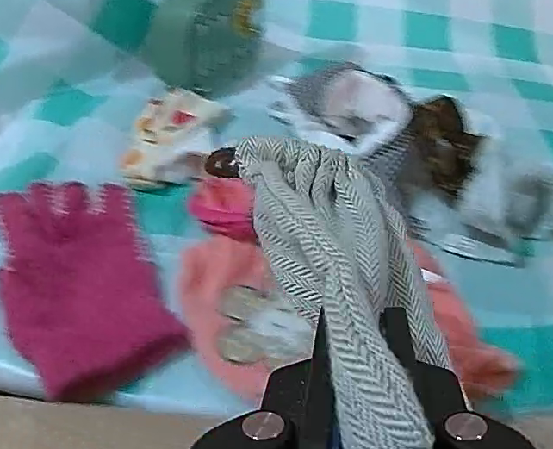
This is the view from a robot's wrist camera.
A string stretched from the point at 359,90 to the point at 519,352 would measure 0.192 metres.
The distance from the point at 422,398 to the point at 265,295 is 0.192 metres.
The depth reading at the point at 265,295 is 0.280 metres.
